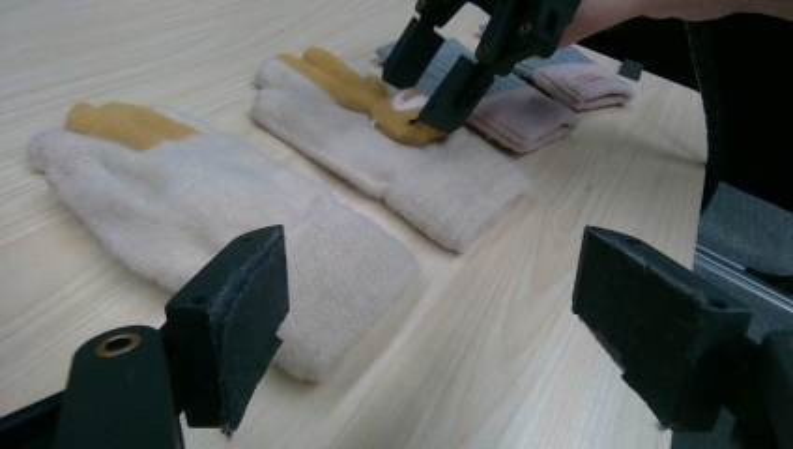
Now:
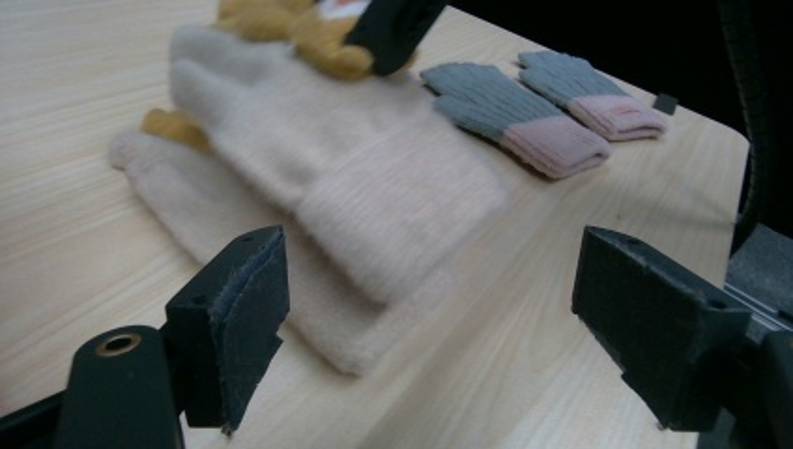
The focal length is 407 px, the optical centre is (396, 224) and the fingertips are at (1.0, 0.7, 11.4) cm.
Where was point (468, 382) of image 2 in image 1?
[437, 376]
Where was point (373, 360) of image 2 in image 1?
[330, 364]
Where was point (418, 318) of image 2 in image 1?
[378, 314]
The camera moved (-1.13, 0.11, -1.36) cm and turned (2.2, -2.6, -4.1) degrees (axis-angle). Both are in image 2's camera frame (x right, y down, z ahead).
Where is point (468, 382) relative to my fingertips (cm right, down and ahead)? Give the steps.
Same point in image 1: (437, 376)
Lens distortion: small
With the camera's turn undone = (437, 376) rotated by (-2.2, 2.6, 4.1) degrees = (445, 398)
Disparity in x = 445 - 468 = -23 px
Pixels from centre = 445 - 396 = 49 px
Depth = (focal length * move right - pixels from centre * move ahead) / disparity = (407 * (-1.13) - 49 * (-1.36)) / (-23) = (-459.91 - (-66.64)) / (-23) = -393.27 / (-23) = 17.1 cm
Right of the camera = (x - centre x) * depth / focal length = (468 - 396) * 17.1 / 407 = 3.0 cm
Down from the camera = (y - centre y) * depth / focal length = (382 - 224) * 17.1 / 407 = 6.6 cm
Offset = (right, down, depth) - fingertips = (3.0, 6.6, 17.1) - (1.0, 0.7, 11.4) = (2.0, 5.9, 5.7) cm
Between the fingers? no
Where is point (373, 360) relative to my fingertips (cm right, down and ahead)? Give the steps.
Same point in image 1: (330, 364)
Lens distortion: small
With the camera's turn undone = (330, 364) rotated by (-2.2, 2.6, 4.1) degrees = (338, 376)
Disparity in x = 338 - 373 = -35 px
Pixels from centre = 338 - 396 = -58 px
Depth = (focal length * move right - pixels from centre * move ahead) / disparity = (407 * (-1.13) - (-58) * (-1.36)) / (-35) = (-459.91 - 78.88) / (-35) = -538.79 / (-35) = 15.4 cm
Right of the camera = (x - centre x) * depth / focal length = (373 - 396) * 15.4 / 407 = -0.9 cm
Down from the camera = (y - centre y) * depth / focal length = (360 - 224) * 15.4 / 407 = 5.1 cm
Offset = (right, down, depth) - fingertips = (-0.9, 5.1, 15.4) - (1.0, 0.7, 11.4) = (-1.9, 4.4, 4.0) cm
Between the fingers? no
